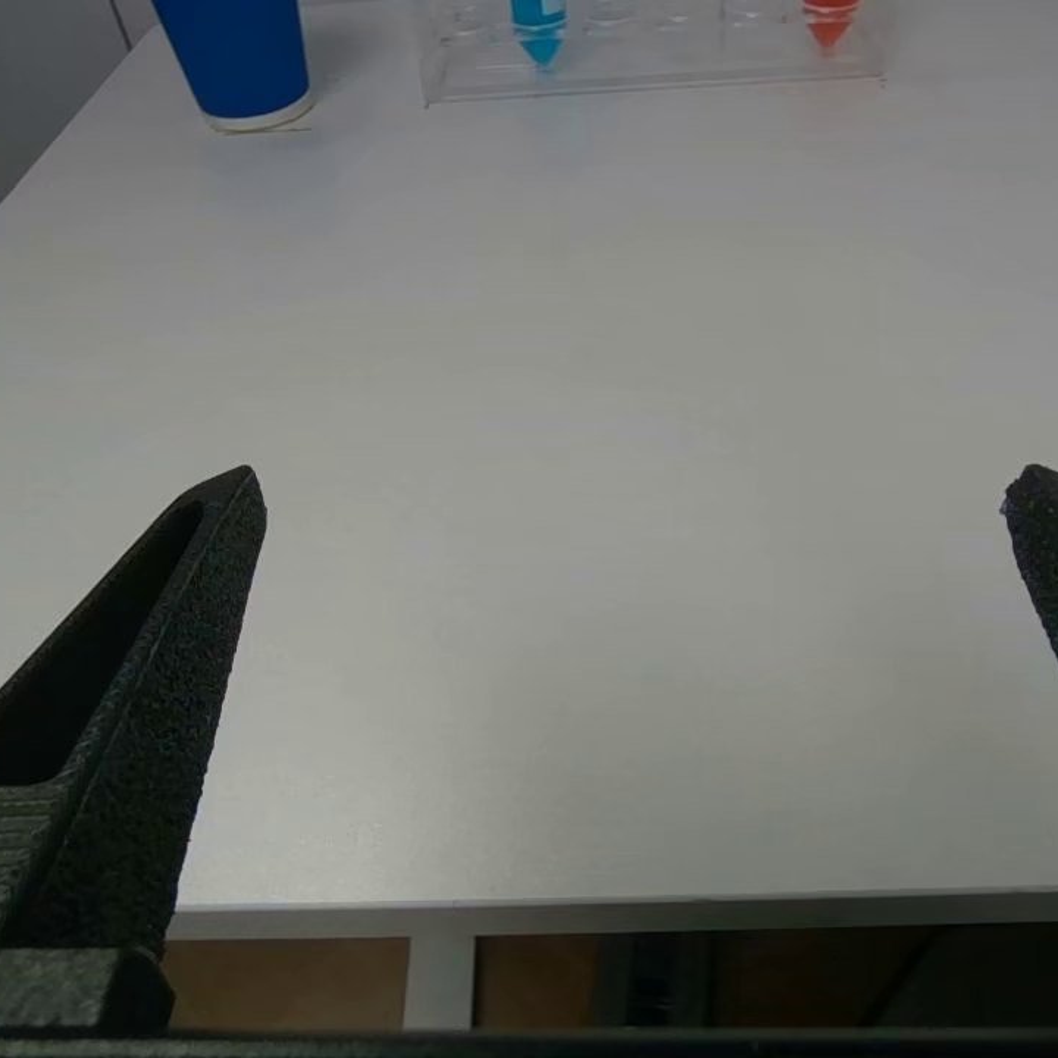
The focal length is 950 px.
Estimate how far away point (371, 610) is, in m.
0.265
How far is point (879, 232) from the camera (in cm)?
38.3
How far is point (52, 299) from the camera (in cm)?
39.2
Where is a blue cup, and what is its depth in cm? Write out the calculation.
Location: (227, 75)
Endpoints: (183, 68), (304, 53)
Apparent size = √((304 - 183)² + (68 - 53)²) = 122 px
True size ≈ 6.0 cm
Distance from the camera = focal length · true size / apparent size = 950 · 6.0 / 122 = 46.7 cm
